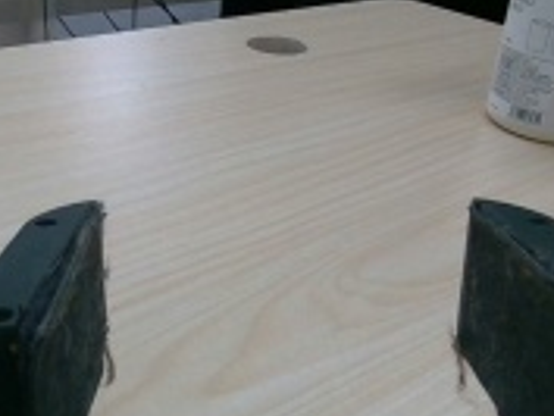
Need depth of the point at (471, 182) from the camera. Use centimetres.
Answer:
Approximately 35.5 centimetres.
Okay, the point at (248, 170) versus the point at (323, 336): which one's closer to the camera?
Answer:
The point at (323, 336).
I want to know how far the point at (348, 26) is from the camera. Use centimetres.
Answer:
Approximately 61.1 centimetres.
Identify the one closer to the camera: the point at (51, 29) or the point at (467, 60).
Answer:
The point at (467, 60).
Depth to the point at (327, 57), please. Use centimetres.
Answer:
Approximately 51.8 centimetres.
What is the Euclidean distance between the point at (348, 26) and the point at (51, 29)? Use centimetres.
Answer:
Approximately 123.3 centimetres.
distance from the point at (323, 336) to the point at (467, 60)? Use centimetres.
Answer:
Approximately 37.2 centimetres.
